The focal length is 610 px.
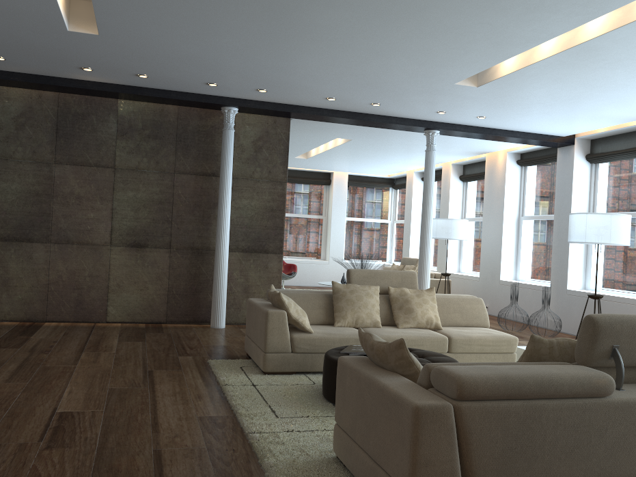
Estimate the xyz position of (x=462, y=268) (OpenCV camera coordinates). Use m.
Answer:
(3.09, 0.65, 12.94)

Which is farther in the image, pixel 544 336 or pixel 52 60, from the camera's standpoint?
pixel 544 336

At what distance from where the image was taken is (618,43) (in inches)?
199

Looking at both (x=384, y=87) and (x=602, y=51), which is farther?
(x=384, y=87)

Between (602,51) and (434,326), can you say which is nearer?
(602,51)

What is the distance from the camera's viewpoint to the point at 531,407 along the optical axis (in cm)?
261

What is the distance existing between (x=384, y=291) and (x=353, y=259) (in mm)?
8448

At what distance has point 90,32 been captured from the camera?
553cm

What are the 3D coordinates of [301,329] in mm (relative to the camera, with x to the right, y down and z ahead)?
(-147, 814, 5446)

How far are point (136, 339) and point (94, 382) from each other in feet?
6.58

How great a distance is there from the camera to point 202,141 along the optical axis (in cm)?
813

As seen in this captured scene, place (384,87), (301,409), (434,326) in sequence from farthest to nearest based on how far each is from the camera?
(384,87)
(434,326)
(301,409)

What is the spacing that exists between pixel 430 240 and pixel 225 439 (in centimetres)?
569

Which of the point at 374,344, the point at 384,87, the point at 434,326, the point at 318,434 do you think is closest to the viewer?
the point at 374,344

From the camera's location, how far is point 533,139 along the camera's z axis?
909 cm

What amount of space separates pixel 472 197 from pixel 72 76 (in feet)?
27.6

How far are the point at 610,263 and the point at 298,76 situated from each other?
5.49 metres

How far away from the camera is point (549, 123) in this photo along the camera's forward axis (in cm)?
834

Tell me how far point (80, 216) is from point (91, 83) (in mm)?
1669

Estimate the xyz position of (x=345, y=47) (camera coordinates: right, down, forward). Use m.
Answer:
(0.25, -1.75, 5.54)

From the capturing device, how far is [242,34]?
17.5ft

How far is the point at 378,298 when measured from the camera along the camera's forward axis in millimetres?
6158

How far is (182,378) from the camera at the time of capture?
510 centimetres
